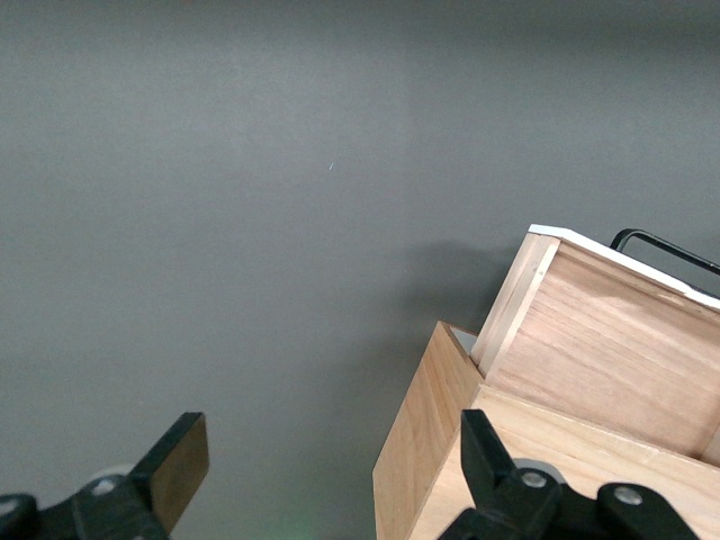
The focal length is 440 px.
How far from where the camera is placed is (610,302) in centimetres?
47.6

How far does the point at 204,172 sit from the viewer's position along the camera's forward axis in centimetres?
56.3

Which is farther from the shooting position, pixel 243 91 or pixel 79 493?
pixel 243 91

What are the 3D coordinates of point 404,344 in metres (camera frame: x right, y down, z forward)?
(0.058, 0.099, 0.617)

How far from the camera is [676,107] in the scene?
0.55m

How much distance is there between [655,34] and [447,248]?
14.30 inches

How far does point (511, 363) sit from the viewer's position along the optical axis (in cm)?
49.0

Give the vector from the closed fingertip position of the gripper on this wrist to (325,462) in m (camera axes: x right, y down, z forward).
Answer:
(-0.047, 0.222, 0.492)

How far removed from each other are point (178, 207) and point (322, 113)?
0.23 metres

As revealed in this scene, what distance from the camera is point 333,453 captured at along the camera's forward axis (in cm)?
65.3

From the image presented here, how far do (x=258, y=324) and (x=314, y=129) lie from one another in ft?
0.90

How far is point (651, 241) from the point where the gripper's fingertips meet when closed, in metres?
0.42

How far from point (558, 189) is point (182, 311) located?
1.752ft

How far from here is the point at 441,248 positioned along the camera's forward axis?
58.8cm

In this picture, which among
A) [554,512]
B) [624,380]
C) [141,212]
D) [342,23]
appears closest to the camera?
[554,512]

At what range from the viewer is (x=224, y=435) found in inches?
25.36

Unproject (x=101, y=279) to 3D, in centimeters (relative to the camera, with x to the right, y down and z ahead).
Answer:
(-35.7, 0.6, 59.1)

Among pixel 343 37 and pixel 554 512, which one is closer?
pixel 554 512

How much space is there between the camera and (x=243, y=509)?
0.67 meters

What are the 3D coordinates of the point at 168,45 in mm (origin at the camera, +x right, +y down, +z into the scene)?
(-239, -281, 530)

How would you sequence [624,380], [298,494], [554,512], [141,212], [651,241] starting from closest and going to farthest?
1. [554,512]
2. [651,241]
3. [624,380]
4. [141,212]
5. [298,494]

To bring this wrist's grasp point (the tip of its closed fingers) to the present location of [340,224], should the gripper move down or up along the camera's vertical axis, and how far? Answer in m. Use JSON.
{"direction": "up", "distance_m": 0.129}

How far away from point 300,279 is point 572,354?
0.35 meters

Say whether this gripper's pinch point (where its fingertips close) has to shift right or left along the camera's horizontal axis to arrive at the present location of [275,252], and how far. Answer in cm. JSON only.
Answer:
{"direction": "left", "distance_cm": 10.8}

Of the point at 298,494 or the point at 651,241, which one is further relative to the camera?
the point at 298,494

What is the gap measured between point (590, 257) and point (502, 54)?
0.926 feet

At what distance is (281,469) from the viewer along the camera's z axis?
658 millimetres
